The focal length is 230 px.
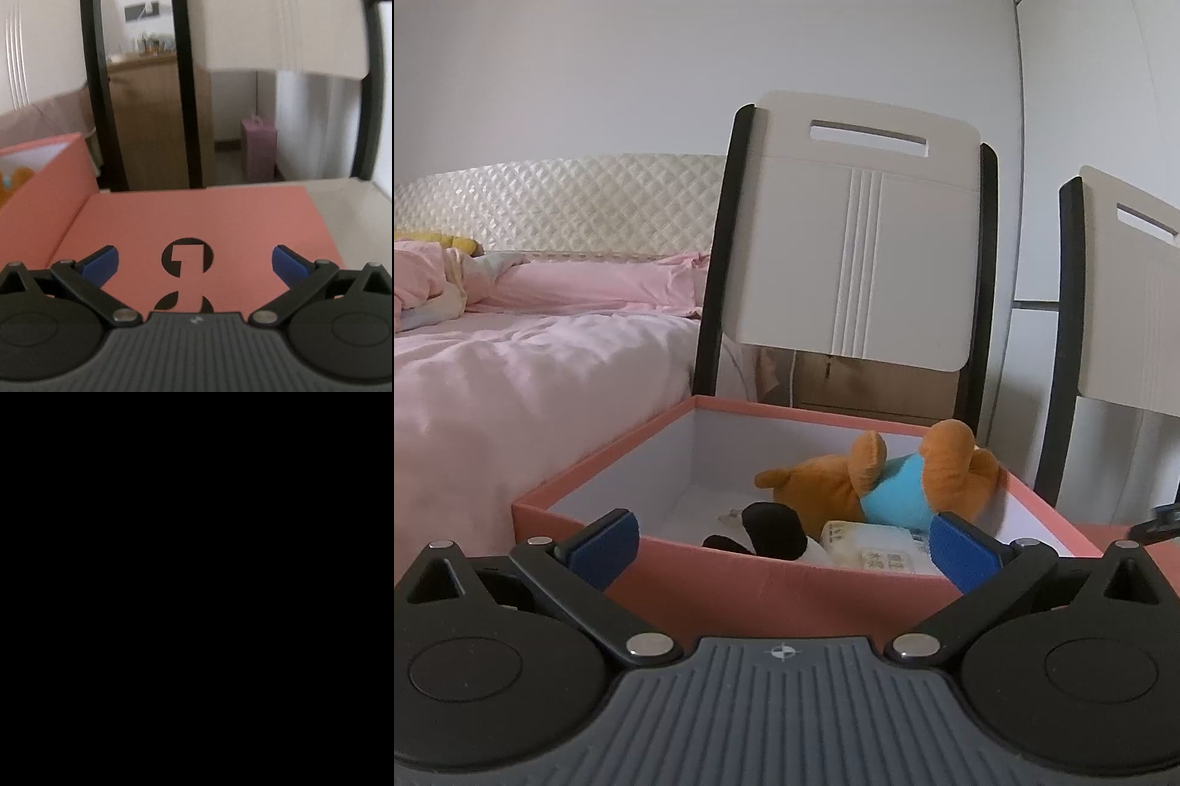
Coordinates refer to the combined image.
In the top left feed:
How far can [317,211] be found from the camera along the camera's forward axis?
25.5 cm

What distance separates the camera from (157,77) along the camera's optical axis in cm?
70.5

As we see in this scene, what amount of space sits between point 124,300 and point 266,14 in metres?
0.381

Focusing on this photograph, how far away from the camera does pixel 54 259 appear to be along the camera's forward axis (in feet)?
0.720

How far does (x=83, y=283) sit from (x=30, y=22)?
42.6cm

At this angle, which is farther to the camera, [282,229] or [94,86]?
[94,86]

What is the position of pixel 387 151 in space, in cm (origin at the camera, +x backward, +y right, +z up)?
(-30.8, 33.4, 7.6)

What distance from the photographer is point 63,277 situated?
0.068m

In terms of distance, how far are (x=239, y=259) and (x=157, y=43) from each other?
108.0cm

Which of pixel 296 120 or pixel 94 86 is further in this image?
pixel 296 120

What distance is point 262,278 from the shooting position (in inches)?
7.50

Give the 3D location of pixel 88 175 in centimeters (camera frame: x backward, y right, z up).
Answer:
(-32.7, -15.9, 3.0)

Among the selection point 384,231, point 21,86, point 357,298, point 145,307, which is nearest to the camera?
point 357,298

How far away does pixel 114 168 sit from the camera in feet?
1.219

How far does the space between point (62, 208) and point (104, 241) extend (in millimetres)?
72

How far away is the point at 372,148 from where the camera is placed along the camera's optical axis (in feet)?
1.105

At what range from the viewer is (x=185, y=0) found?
0.783 feet
